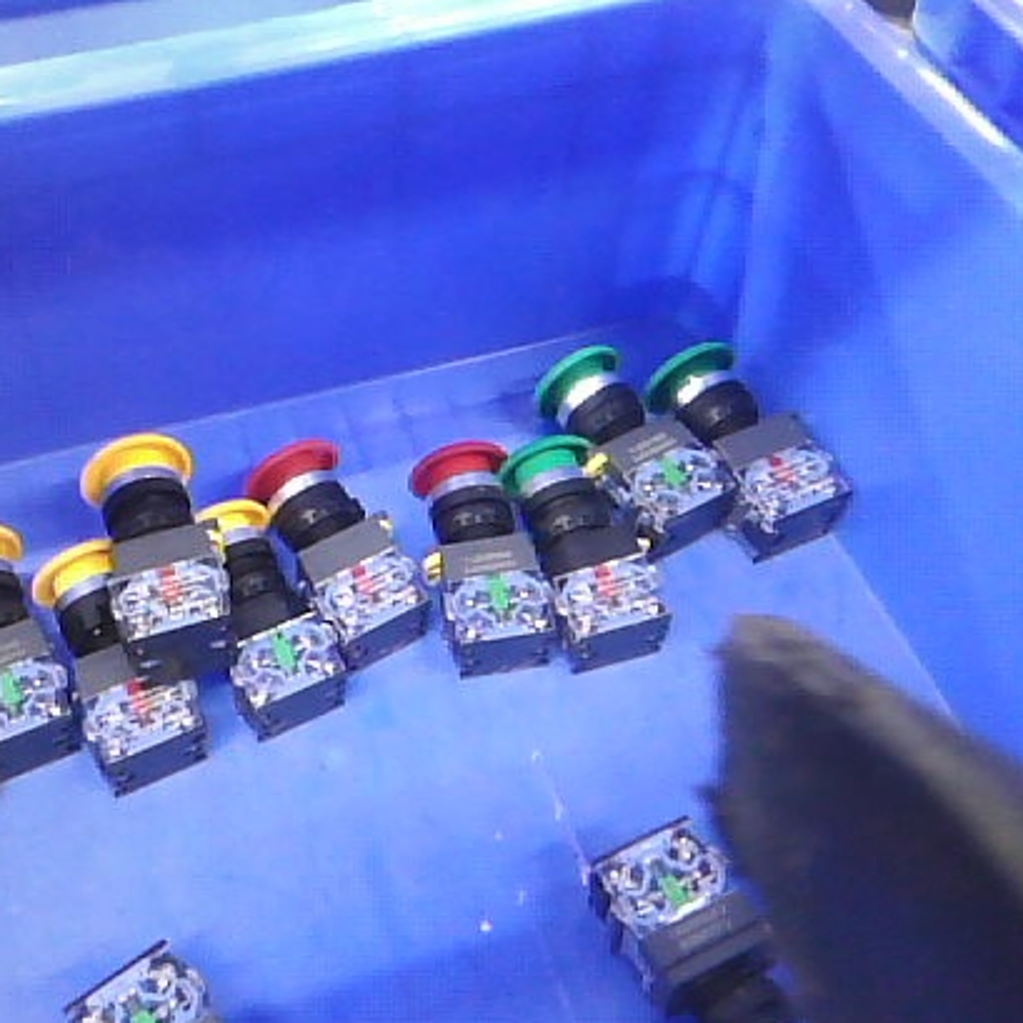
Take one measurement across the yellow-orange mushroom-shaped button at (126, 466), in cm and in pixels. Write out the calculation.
Physical size ≈ 3.7 cm
Edge pixels: (80, 480), (185, 450)
Size in pixels = sqrt((185 - 80)^2 + (480 - 450)^2) = 109 px
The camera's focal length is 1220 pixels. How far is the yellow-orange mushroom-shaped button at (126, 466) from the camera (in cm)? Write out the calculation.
Depth = focal length * physical size / size in pixels = 1220 * 3.7 / 109 = 41.4 cm
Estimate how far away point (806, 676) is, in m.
0.094
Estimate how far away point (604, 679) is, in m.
0.421
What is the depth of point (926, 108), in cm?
35.6
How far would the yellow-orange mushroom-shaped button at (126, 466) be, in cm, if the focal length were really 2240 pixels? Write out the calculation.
Depth = focal length * physical size / size in pixels = 2240 * 3.7 / 109 = 76.0 cm
